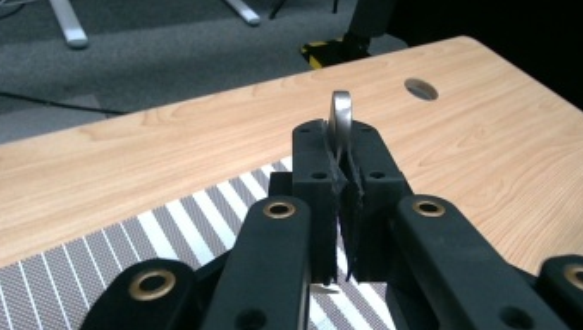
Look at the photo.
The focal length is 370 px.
deeper of pixel (265, 116) and the fork handle seen at (341, 117): pixel (265, 116)
pixel (207, 172) camera depth: 33 centimetres
pixel (83, 183) camera range: 30 centimetres
nearest to cam (pixel (449, 91)|pixel (394, 18)): pixel (449, 91)
